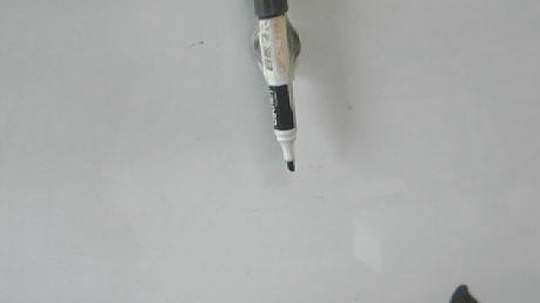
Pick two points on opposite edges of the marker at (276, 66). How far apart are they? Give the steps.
True span ≈ 1.9 cm
Endpoints: (262, 68), (293, 65)
Apparent span = √((293 − 262)² + (68 − 65)²) = 31 px
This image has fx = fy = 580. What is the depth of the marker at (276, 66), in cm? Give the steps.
Depth = focal length × true span ÷ apparent span = 580 × 1.9 ÷ 31 = 35.5 cm
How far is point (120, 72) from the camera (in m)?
0.360
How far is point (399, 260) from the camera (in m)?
0.455
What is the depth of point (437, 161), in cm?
41.5
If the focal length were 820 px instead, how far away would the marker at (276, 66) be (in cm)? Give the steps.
Depth = focal length × true span ÷ apparent span = 820 × 1.9 ÷ 31 = 50.3 cm
